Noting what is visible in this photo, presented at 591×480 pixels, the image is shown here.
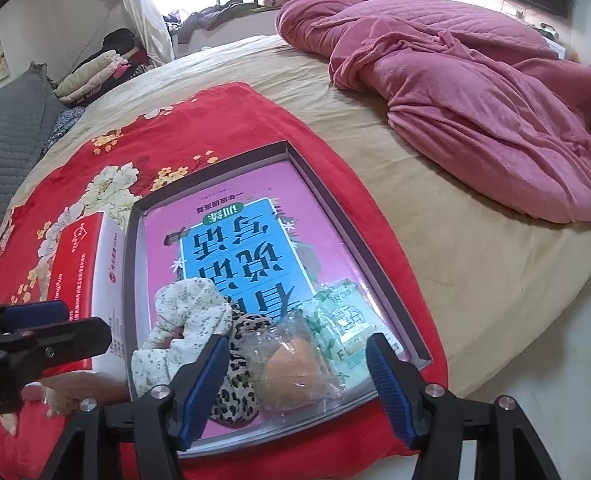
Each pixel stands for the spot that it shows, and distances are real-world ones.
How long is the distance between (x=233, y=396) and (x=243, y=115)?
47.3 cm

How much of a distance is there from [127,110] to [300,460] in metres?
1.09

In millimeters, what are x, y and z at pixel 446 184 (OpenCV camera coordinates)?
(194, -77, 300)

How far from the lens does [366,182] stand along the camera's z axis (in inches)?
12.19

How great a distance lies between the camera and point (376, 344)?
100 millimetres

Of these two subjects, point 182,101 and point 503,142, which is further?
point 182,101

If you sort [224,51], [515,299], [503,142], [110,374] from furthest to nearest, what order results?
[224,51] → [503,142] → [515,299] → [110,374]

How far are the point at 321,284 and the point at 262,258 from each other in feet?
0.21

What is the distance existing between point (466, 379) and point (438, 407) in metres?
0.18

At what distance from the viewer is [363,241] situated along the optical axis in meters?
0.21

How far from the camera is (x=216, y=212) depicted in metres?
0.30

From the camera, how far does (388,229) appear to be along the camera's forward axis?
24.8 centimetres

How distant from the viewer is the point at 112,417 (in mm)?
56

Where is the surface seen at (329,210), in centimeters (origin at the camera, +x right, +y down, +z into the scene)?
(3.4, -3.0, 26.7)

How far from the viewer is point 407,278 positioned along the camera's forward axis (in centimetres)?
21.9

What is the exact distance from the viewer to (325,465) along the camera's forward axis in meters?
0.15

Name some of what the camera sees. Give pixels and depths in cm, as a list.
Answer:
- shallow grey box (244,219): 28.9 cm
- pink quilt (475,89): 25.1 cm
- leopard scrunchie (237,382): 16.2 cm
- white floral scrunchie (186,309): 18.8 cm
- red carton (82,265): 18.2 cm
- green packet (341,326): 17.2 cm

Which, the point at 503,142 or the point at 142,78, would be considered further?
the point at 142,78
